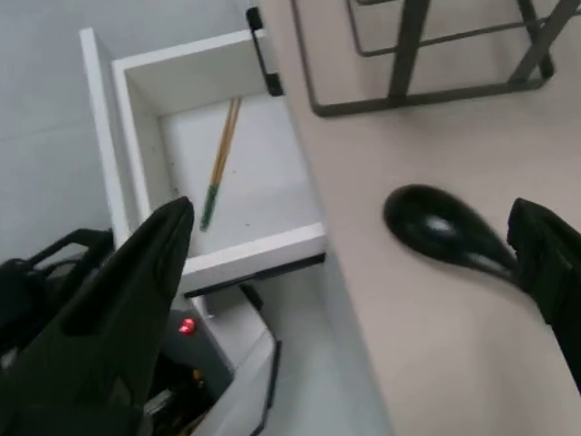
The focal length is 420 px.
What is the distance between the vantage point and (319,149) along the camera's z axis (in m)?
0.251

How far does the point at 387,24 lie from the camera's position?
26.8 cm

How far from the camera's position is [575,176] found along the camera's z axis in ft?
0.790

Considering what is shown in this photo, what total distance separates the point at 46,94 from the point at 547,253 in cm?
136.4

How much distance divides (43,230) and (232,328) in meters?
0.641

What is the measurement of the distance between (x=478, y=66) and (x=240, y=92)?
502 mm

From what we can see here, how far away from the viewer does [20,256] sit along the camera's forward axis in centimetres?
110.1

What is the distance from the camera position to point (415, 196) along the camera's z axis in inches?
8.86

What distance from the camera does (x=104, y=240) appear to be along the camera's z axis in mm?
828

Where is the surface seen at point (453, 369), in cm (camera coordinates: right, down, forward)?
(8.6, 8.1, 21.3)

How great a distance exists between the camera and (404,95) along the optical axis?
24.0 cm

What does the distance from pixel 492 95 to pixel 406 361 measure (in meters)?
0.175

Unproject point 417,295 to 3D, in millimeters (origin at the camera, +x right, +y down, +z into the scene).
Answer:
(70, 43, 224)

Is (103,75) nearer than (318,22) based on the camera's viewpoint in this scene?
No

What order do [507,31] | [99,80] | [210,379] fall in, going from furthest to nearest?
[210,379] > [99,80] > [507,31]

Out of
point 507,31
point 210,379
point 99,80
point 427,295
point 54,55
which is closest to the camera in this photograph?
point 427,295

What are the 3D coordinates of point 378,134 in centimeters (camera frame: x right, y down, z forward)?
(5.4, -5.1, 25.1)

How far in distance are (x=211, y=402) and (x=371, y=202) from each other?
2.137 ft

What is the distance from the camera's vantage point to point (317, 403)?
91.7 centimetres

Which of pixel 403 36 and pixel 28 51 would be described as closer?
pixel 403 36

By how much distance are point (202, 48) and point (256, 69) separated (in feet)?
0.300

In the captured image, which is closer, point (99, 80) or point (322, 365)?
point (99, 80)

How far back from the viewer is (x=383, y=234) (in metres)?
0.234
